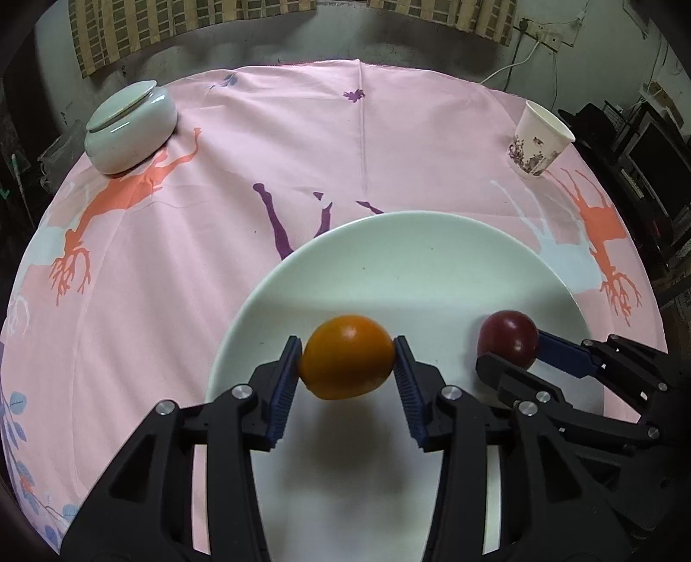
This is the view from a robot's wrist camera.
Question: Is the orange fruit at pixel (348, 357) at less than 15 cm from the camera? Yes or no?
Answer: Yes

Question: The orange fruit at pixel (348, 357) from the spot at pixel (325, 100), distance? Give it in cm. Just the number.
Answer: 31.7

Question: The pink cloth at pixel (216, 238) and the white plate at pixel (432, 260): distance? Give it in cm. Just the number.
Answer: 15.8

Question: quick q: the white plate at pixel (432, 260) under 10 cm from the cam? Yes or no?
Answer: No

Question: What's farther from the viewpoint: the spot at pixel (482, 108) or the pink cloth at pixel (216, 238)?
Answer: spot at pixel (482, 108)

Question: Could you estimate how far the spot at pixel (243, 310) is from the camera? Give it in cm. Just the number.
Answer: 12.6

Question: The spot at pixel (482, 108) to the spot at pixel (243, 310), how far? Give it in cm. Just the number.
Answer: 43.7

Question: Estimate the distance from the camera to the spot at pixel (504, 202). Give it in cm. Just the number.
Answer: 22.8

